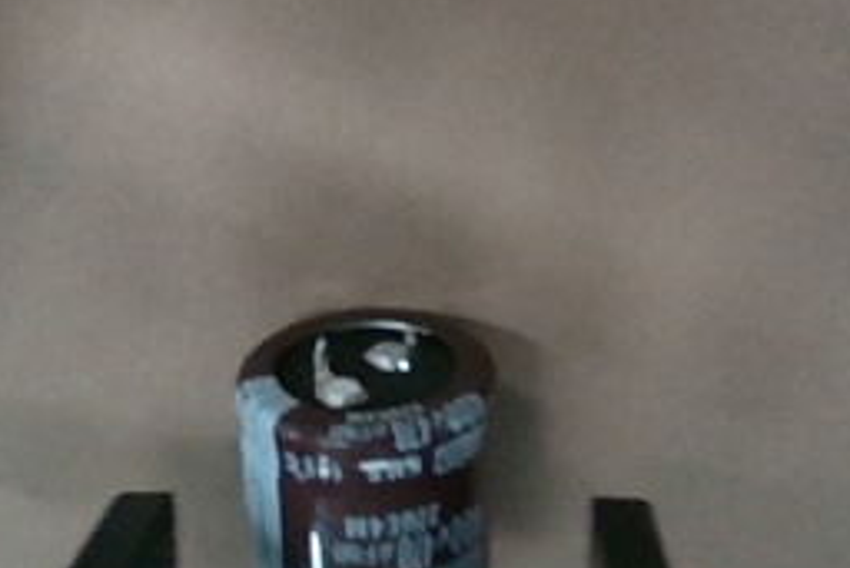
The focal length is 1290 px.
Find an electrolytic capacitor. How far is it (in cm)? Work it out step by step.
Location: (373, 536)
Edges: (254, 536), (486, 536)
Size in pixels = 486 - 254 = 232 px
Actual size ≈ 2.7 cm
Distance = focal length * actual size / size in pixels = 1290 * 2.7 / 232 = 15.0 cm
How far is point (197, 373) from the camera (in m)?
0.169
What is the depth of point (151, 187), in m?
0.161
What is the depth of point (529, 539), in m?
0.174
